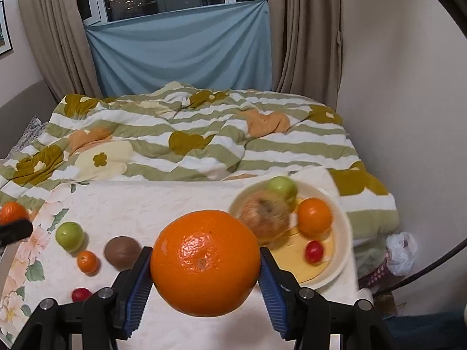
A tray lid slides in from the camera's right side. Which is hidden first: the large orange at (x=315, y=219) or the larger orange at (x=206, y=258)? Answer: the large orange
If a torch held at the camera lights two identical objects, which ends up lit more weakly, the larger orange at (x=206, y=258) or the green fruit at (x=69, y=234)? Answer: the green fruit
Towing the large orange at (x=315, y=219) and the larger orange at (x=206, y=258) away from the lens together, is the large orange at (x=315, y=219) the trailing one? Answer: no
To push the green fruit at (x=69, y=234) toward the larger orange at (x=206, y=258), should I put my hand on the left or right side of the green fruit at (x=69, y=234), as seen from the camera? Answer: left
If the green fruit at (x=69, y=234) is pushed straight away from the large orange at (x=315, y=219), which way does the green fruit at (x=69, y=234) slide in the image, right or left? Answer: left
